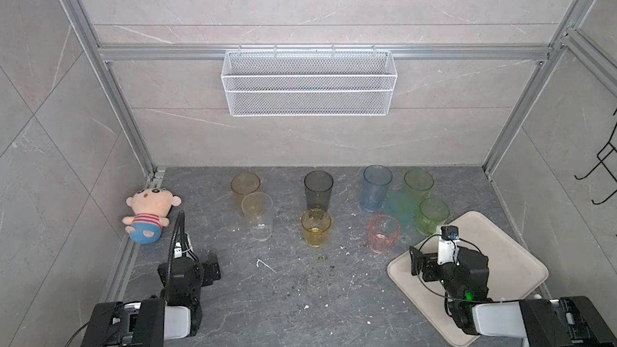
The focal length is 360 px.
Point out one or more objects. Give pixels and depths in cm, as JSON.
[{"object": "clear transparent glass", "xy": [256, 206], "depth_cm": 102.8}, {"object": "dark grey smoked glass", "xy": [318, 184], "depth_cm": 100.2}, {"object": "blue glass", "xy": [377, 178], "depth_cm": 102.3}, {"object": "tall green glass", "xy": [420, 185], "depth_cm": 100.3}, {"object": "teal glass", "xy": [402, 205], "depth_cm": 104.8}, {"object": "pink glass", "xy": [382, 231], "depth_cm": 106.1}]
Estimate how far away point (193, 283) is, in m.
0.759
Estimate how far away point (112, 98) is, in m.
1.021
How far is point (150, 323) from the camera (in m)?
0.485
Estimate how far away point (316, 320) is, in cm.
89.3
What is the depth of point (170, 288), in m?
0.723
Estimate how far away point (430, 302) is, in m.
0.918
